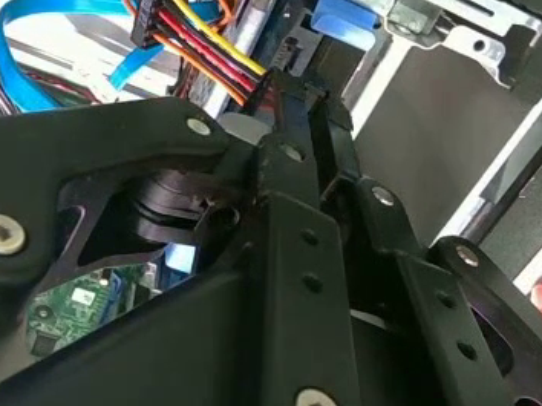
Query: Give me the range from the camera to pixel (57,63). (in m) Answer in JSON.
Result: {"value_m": 0.316}
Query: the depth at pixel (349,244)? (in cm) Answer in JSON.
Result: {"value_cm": 11.9}
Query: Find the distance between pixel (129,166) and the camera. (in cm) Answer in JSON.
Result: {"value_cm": 9.3}
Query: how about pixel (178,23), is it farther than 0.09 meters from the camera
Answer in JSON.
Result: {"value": true}
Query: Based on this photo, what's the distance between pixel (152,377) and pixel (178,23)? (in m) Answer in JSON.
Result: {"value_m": 0.114}
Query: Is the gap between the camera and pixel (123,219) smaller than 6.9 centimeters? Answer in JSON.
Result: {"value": false}
